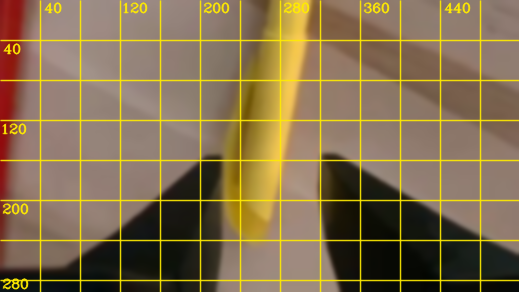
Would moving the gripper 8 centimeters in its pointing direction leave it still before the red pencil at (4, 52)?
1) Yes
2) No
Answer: 2) No
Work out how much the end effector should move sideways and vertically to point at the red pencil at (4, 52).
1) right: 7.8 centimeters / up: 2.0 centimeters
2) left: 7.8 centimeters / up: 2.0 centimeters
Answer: 2) left: 7.8 centimeters / up: 2.0 centimeters
